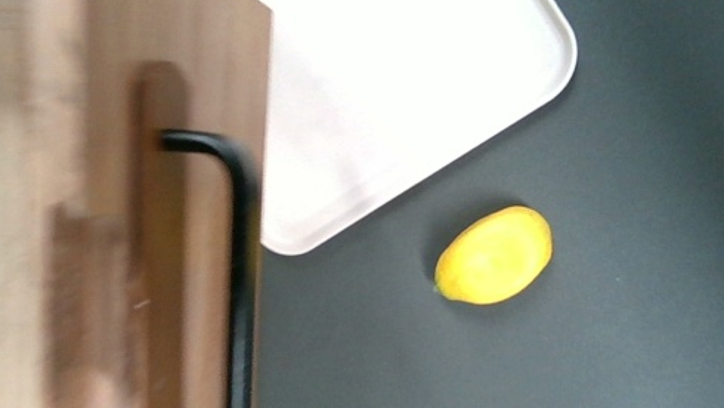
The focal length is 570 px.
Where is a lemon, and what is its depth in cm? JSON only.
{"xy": [494, 256], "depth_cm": 38.2}
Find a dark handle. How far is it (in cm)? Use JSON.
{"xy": [235, 361], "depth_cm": 17.1}
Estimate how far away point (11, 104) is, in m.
0.23
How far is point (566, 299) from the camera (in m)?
0.41
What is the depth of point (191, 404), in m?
0.20
